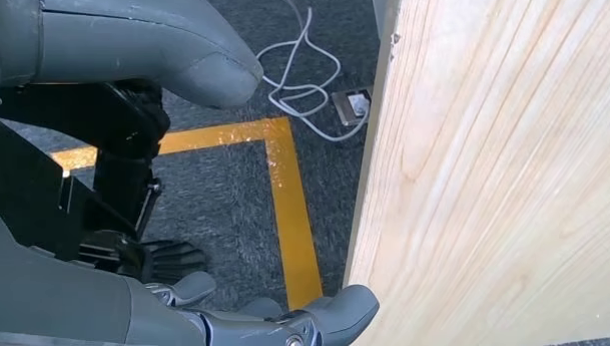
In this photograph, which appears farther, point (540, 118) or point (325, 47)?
point (325, 47)

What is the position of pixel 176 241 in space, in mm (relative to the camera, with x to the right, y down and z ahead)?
(-288, 153, 937)

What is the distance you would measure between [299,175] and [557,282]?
64.4 centimetres

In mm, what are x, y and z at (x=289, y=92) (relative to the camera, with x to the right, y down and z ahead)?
(-48, -234, 1280)

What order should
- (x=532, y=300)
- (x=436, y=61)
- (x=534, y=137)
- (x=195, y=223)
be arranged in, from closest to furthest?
1. (x=436, y=61)
2. (x=534, y=137)
3. (x=532, y=300)
4. (x=195, y=223)

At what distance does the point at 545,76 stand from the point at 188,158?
95.5cm

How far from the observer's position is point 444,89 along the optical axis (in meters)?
0.253

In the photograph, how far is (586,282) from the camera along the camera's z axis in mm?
565

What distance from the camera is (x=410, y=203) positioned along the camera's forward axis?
1.128 feet

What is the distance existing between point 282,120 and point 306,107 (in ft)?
0.286

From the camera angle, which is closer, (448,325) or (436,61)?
(436,61)

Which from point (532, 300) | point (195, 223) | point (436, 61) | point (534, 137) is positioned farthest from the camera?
point (195, 223)

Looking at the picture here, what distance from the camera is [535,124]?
29.4 centimetres

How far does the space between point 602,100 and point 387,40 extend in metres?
0.157

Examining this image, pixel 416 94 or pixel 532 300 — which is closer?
pixel 416 94

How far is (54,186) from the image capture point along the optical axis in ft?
1.037

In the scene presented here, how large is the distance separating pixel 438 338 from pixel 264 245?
42.5 centimetres

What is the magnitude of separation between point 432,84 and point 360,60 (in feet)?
3.895

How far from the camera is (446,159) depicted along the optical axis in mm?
307

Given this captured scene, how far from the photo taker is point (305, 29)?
1.461 m

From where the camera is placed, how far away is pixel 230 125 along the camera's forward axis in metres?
1.181

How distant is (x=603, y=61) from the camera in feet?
0.850

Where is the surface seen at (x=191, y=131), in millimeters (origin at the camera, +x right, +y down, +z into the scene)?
(-311, -112, 1161)
